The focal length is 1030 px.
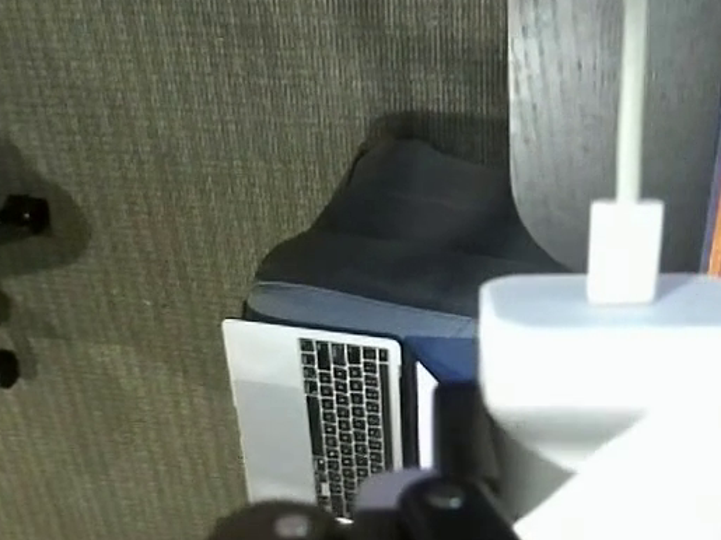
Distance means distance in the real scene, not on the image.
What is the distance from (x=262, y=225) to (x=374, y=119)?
0.27 meters

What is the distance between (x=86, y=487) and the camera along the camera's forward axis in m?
2.07

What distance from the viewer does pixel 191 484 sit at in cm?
197.9

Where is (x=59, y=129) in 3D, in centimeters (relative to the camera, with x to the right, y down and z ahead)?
(-46.9, -21.8, 167.5)

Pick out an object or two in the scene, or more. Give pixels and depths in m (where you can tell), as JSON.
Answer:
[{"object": "white cable", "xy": [634, 56]}, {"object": "white charger", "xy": [623, 446], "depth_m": 0.158}]

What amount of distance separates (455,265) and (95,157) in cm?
74.1

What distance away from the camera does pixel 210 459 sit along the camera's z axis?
6.331ft

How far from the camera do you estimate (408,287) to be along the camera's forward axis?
114.7 centimetres

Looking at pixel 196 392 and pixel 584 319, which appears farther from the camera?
pixel 196 392

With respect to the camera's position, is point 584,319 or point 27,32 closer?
point 584,319

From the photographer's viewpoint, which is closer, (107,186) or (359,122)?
(359,122)

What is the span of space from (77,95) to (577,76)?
115.2cm

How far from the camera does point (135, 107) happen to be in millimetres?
1611

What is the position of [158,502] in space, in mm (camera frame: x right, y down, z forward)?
(-396, 461, 2028)

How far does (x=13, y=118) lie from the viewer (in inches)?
66.54

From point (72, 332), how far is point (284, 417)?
77.9 centimetres

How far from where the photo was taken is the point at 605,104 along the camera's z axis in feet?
2.10

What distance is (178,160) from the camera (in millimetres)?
1632
